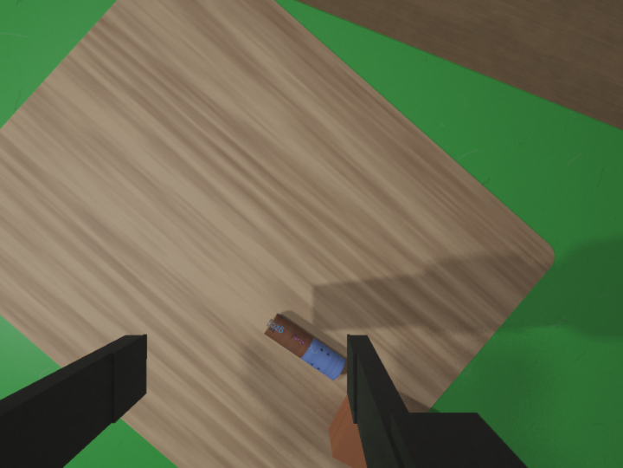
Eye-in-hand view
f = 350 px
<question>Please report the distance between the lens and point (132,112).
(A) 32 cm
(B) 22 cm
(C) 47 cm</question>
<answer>B</answer>
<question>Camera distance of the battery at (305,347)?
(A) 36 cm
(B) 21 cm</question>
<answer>B</answer>
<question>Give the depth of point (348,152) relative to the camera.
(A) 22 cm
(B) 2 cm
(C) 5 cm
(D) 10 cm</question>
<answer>A</answer>
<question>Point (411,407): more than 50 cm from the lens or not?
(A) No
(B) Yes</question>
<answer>A</answer>
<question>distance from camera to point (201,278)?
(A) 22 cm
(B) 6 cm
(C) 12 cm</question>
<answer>A</answer>
